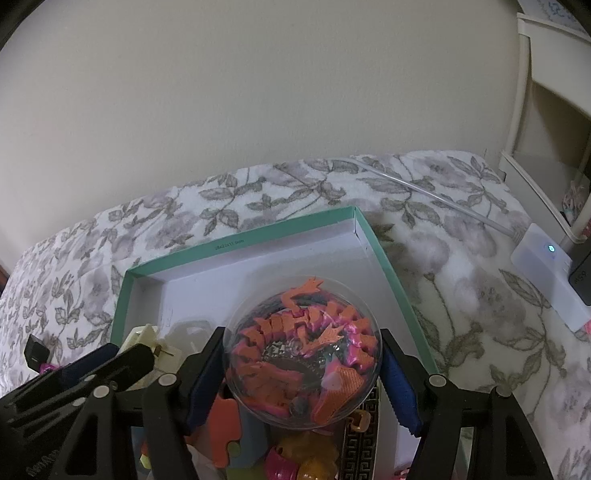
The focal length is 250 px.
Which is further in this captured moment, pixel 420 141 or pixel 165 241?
pixel 420 141

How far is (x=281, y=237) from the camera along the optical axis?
0.214 meters

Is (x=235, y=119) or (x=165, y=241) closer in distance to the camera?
(x=165, y=241)

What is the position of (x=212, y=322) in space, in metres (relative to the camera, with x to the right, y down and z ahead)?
(-0.067, 0.065, 0.183)

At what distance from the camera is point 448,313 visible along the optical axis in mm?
155

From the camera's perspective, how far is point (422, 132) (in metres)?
0.312

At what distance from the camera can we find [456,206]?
0.228 m

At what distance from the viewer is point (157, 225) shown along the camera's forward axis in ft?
0.960

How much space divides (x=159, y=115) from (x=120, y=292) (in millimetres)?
263

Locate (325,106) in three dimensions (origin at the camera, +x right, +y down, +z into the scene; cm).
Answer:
(3.9, -18.2, 29.9)

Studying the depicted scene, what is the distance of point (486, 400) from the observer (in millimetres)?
52

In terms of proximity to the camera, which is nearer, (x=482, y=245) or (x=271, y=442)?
(x=271, y=442)

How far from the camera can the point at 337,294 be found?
0.345 ft

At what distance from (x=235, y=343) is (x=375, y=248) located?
12.5 cm

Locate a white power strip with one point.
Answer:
[548,271]

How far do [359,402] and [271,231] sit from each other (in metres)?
0.156

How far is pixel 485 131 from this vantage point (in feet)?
0.959

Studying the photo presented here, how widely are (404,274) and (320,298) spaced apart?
11.2cm

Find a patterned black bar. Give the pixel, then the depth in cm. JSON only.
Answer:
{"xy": [358, 448], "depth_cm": 9.4}
